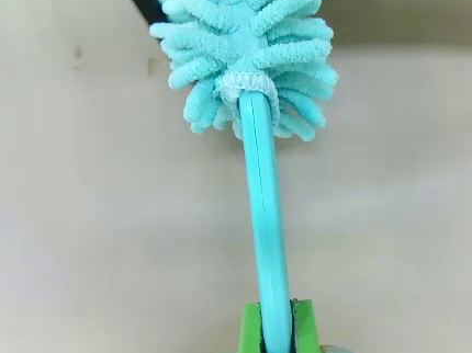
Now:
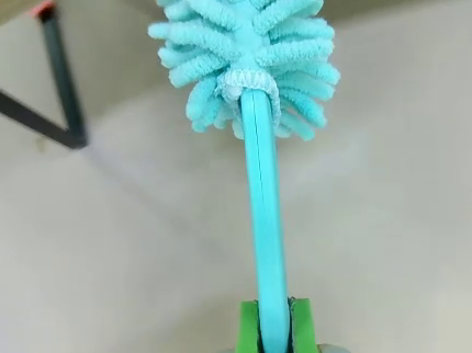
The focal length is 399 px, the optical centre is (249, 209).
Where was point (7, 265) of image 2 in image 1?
[70, 172]
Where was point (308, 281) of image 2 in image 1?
[384, 300]
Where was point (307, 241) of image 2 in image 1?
[398, 259]
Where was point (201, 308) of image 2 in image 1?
hidden
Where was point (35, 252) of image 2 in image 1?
[107, 169]
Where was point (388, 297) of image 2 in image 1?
[453, 345]
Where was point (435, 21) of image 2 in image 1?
out of view
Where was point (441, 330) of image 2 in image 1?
out of view
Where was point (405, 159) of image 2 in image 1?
out of view
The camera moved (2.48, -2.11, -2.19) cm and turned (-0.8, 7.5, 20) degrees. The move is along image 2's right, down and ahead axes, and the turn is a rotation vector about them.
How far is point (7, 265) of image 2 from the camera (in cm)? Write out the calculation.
In image 1: (70, 172)
Lens distortion: too large to triangulate
Estimated depth ≈ 24.7 cm
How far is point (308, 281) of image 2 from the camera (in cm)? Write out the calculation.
In image 1: (384, 300)
Lens distortion: too large to triangulate
Estimated depth ≈ 25.1 cm
